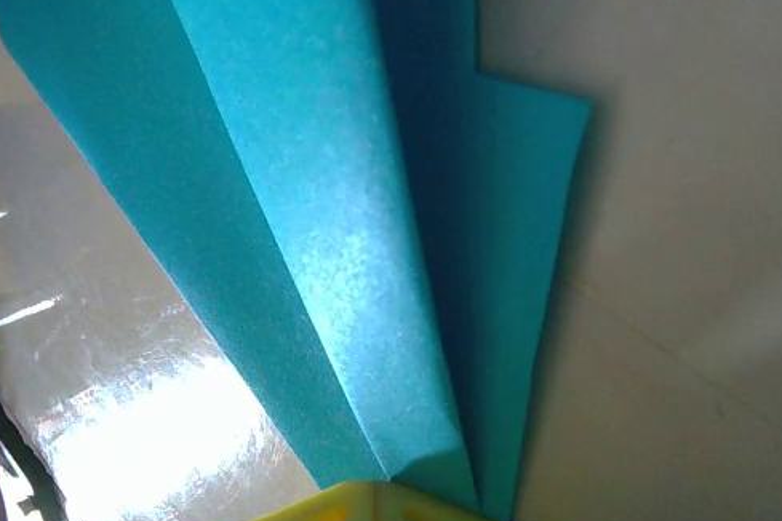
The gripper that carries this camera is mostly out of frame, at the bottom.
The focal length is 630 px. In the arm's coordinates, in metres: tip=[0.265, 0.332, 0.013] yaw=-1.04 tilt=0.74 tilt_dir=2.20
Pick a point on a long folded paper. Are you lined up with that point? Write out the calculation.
Long folded paper: at (339, 224)
Going straight down, the gripper lands at: (388, 502)
Error right in the picture ≈ -0.003 m
Error up in the picture ≈ 0.048 m
Picture right, in the arm's axes = (cos(yaw), sin(yaw)) = (cos(-1.04), sin(-1.04)) = (0.506, -0.862)
Picture up, in the arm's axes = (-sin(yaw), cos(yaw)) = (0.862, 0.506)
Move = error right × picture right + error up × picture up = -0.003 × (0.506, -0.862) + 0.048 × (0.862, 0.506) = (0.040, 0.027) m
New position = tip + move = (0.265, 0.332) + (0.040, 0.027) = (0.305, 0.359) m
Distance to move = √(0.040² + 0.027²) = 0.048 m
Lined up (within 0.02 m)? 0.048 ≥ 0.02, so no
